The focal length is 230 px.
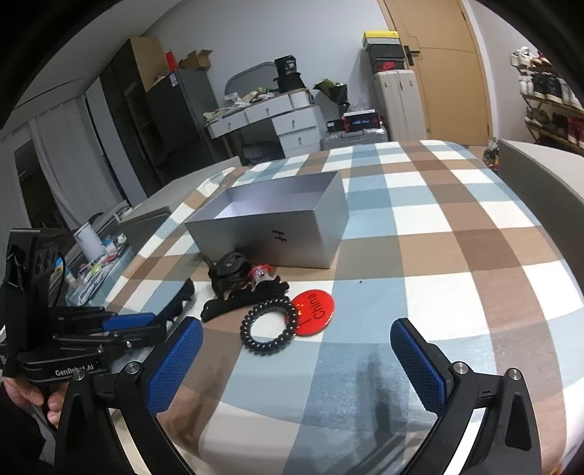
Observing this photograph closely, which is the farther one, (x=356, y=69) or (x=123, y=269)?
(x=356, y=69)

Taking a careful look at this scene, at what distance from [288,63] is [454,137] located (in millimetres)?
1657

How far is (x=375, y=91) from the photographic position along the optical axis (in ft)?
5.118

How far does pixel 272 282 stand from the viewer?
20.3cm

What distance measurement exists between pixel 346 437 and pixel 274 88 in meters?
2.286

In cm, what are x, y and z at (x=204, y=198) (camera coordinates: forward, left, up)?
(56.3, 25.1, 14.9)

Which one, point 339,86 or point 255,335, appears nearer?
point 255,335

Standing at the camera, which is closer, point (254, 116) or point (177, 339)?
point (177, 339)

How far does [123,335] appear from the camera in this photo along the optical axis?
0.433 ft

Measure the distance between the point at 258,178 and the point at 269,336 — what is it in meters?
0.464

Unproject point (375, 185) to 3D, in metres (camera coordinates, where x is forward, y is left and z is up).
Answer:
(0.334, -0.124, 0.109)

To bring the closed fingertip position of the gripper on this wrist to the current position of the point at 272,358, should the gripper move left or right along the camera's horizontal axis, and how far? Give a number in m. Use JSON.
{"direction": "left", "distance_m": 0.020}

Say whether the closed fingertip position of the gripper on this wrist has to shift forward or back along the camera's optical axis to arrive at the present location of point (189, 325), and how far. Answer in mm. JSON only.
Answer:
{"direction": "back", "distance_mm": 34}

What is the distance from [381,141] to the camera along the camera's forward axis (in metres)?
1.268

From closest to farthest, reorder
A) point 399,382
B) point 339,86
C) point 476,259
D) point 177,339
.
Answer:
1. point 177,339
2. point 399,382
3. point 476,259
4. point 339,86

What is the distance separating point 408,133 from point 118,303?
180.1cm

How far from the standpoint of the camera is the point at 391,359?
0.418 feet

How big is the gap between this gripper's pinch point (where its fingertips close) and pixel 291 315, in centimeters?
4.3

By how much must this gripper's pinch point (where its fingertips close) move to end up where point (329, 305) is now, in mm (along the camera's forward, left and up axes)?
(42, -24, -3)

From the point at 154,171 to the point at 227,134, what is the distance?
3.639ft

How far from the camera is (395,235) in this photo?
0.739 ft

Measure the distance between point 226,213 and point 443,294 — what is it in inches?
11.89

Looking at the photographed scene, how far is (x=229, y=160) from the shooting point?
2.383 feet

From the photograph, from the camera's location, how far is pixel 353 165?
43.8cm

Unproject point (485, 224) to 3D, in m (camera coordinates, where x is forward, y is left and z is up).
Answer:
(0.189, -0.214, 0.033)

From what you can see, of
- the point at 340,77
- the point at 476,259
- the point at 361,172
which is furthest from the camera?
the point at 340,77

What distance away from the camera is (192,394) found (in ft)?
0.463
